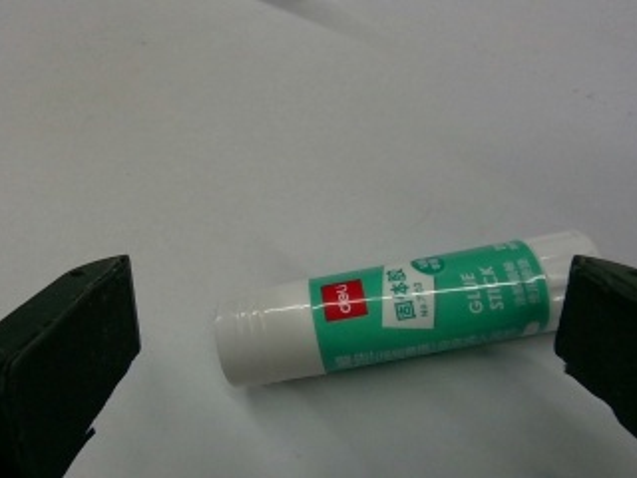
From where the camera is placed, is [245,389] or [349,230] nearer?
[245,389]

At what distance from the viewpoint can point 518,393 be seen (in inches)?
4.55

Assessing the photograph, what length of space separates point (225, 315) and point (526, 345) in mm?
83

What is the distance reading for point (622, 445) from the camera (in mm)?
106

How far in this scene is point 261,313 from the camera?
0.362ft

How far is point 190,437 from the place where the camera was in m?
0.121

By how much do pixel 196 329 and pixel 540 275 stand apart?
0.101 m

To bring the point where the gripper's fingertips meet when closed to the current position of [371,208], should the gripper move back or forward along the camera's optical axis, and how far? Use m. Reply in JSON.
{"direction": "forward", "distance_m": 0.041}

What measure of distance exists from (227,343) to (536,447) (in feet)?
0.266

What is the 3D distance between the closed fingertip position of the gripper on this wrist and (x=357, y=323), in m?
0.016

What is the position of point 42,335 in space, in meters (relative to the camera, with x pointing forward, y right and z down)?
(0.059, -0.039, 0.014)

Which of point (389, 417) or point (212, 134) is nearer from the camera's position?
point (389, 417)

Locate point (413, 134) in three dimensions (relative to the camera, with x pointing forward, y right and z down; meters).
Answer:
(0.168, 0.036, -0.040)

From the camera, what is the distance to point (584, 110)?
0.163 m

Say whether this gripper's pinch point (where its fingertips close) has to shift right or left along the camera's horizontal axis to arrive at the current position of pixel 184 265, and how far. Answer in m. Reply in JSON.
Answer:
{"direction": "left", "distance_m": 0.053}

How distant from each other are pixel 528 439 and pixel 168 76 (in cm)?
20.9

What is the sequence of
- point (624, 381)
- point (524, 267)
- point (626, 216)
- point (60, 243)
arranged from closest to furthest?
point (624, 381) < point (524, 267) < point (626, 216) < point (60, 243)

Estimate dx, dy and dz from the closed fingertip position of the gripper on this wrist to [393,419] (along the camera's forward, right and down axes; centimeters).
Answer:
(0.4, 1.4, 4.2)

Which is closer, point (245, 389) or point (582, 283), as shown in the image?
point (582, 283)

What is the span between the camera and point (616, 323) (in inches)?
2.91

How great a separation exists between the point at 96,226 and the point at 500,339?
0.148 m

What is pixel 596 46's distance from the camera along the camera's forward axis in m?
0.179

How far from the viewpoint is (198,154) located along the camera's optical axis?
0.590ft

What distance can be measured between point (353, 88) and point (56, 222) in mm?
135

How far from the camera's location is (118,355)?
0.255 feet

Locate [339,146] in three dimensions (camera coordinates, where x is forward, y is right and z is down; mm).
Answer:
(171, 8, -36)

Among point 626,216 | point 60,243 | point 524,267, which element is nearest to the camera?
point 524,267
